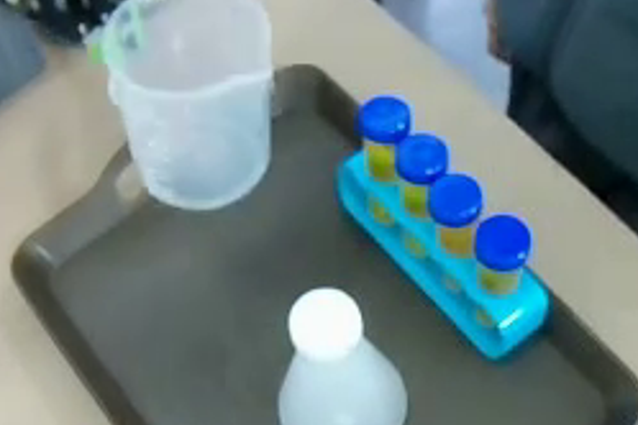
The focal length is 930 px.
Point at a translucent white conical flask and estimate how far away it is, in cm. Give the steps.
Position in the image: (342, 405)
Edges: (285, 377), (400, 377)
Size in pixels = 400 - 285 = 115 px
Real size ≈ 7.2 cm
Depth = focal length · real size / size in pixels = 930 · 7.2 / 115 = 58.2 cm
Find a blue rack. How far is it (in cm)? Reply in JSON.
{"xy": [495, 323], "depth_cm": 59.5}
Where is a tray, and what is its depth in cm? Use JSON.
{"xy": [165, 303], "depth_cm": 65.1}
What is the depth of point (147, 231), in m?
0.68
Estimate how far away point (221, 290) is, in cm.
65.6
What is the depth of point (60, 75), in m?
0.75
